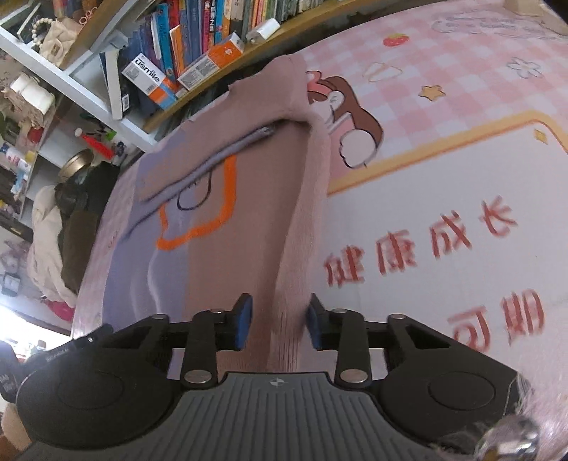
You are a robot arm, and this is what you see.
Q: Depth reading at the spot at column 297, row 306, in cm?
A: 13.8
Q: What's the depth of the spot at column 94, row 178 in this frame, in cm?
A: 63.4
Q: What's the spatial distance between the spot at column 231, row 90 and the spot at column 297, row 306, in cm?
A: 38.1
